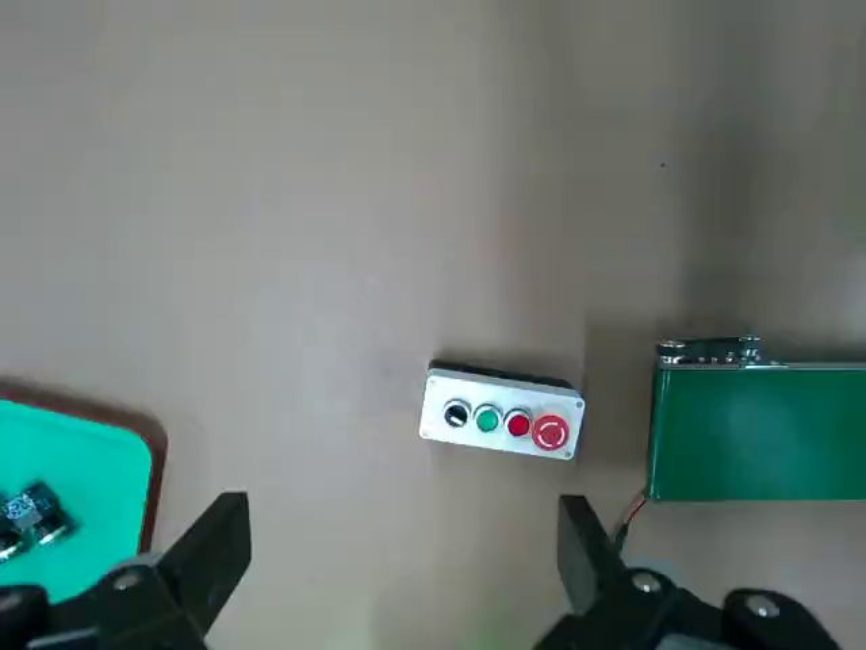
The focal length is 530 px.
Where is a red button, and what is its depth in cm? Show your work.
Location: (551, 429)
Edge pixels: (533, 428), (567, 437)
Span in pixels = √((567 - 533)² + (437 - 428)²) = 35 px
Actual span ≈ 3.7 cm
Distance = focal length × actual span / span in pixels = 530 × 3.7 / 35 = 56.0 cm
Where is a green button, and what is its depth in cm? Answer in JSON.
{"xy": [489, 419], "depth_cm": 55.2}
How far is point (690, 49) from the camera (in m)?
0.551
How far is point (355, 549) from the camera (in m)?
0.667
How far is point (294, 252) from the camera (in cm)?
59.5
